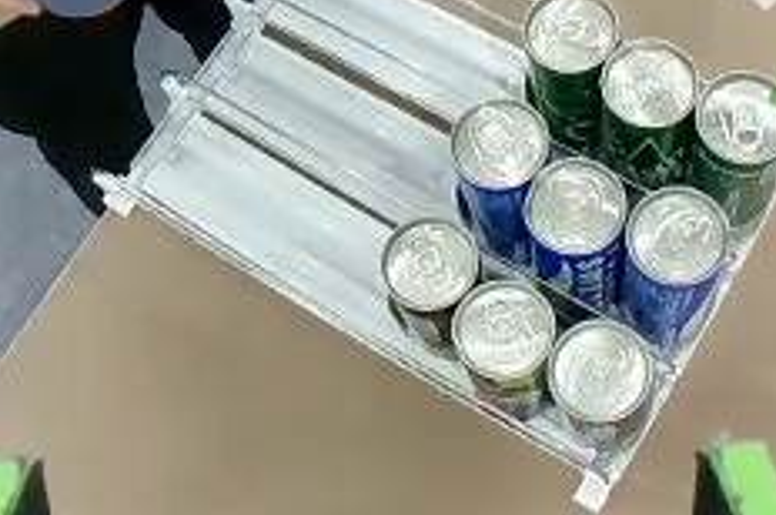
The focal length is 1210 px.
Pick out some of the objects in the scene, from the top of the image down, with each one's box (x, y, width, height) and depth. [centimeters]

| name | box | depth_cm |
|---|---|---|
| green soda can | [599, 40, 100, 151] | 61.2 |
| blue soda can | [452, 100, 97, 168] | 61.4 |
| blue soda can | [525, 157, 100, 157] | 59.3 |
| blue soda can | [625, 187, 104, 164] | 57.7 |
| silver soda can | [381, 217, 97, 134] | 61.3 |
| silver soda can | [455, 281, 100, 137] | 59.0 |
| silver soda can | [549, 321, 103, 127] | 57.2 |

